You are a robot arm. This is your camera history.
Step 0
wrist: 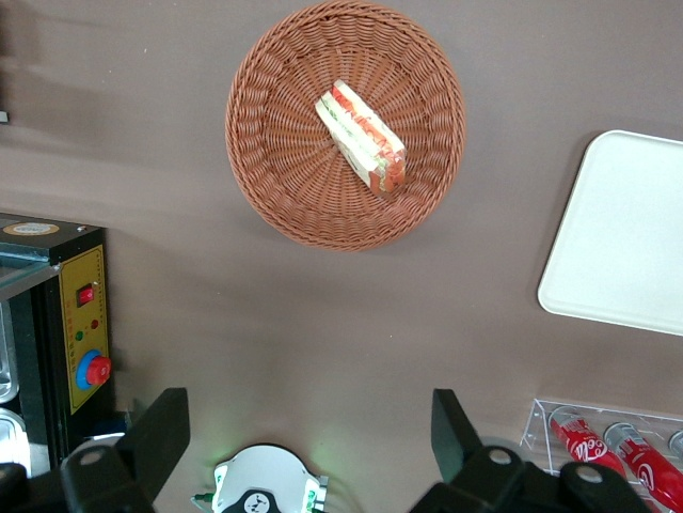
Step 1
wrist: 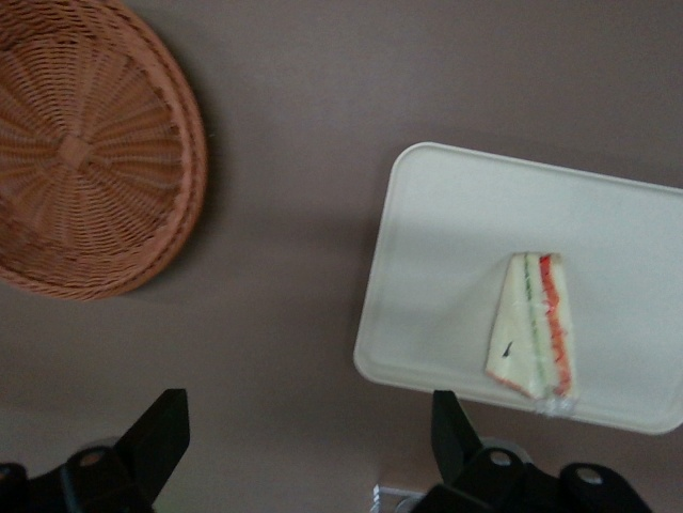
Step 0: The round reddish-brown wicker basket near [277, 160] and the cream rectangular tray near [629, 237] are 50.2 centimetres apart.
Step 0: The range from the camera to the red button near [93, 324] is 60.6 centimetres.
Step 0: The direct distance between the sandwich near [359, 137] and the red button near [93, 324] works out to 47.3 centimetres.
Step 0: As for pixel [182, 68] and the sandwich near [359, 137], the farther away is pixel [182, 68].
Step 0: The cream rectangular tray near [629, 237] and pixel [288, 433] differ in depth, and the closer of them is the cream rectangular tray near [629, 237].
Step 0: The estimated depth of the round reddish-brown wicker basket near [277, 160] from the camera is 56.1 centimetres.
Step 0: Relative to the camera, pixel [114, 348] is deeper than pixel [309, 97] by 14.0 centimetres.
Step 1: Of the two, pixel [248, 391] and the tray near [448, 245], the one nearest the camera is the tray near [448, 245].
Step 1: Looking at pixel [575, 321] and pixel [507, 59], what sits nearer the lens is pixel [507, 59].
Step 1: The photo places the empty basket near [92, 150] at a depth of 41.7 centimetres.
